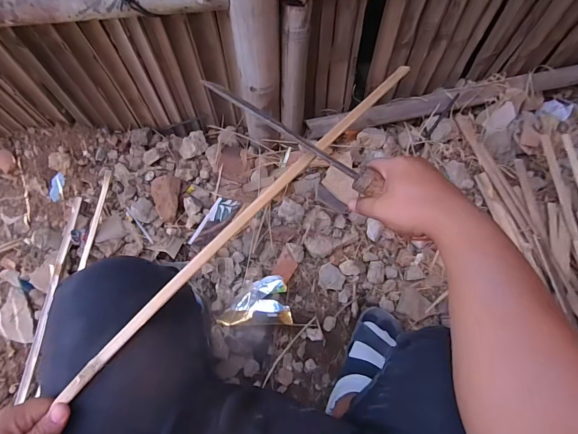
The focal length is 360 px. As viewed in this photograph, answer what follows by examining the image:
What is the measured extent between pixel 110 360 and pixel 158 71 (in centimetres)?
55.0

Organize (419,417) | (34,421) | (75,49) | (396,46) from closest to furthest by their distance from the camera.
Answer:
(34,421), (419,417), (75,49), (396,46)

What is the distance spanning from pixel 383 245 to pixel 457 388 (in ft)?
1.623

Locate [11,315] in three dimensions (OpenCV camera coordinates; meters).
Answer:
(-0.586, 0.208, 0.703)

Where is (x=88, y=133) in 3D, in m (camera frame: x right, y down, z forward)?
(-0.452, -0.188, 0.768)

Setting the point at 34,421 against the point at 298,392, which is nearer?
the point at 34,421

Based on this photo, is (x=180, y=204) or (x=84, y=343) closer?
(x=84, y=343)

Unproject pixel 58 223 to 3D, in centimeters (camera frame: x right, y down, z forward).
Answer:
(-49.9, 1.4, 73.1)

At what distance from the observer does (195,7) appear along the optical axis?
1.691 ft

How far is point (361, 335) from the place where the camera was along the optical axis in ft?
2.341

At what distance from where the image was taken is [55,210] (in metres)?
0.739

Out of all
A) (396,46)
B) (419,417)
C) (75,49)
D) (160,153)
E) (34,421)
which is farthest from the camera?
(160,153)

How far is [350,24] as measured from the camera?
2.101ft

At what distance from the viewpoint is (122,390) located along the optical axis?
33.9 centimetres

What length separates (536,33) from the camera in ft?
2.516

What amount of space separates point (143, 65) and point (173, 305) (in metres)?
0.495

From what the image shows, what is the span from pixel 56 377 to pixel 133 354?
0.080 meters

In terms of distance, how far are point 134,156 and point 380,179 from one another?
59.7 cm

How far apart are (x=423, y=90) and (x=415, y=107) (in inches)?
2.57

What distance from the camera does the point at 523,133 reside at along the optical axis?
854 millimetres

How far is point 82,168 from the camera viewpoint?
760 mm

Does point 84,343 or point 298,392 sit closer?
point 84,343

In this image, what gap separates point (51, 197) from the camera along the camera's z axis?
2.427ft
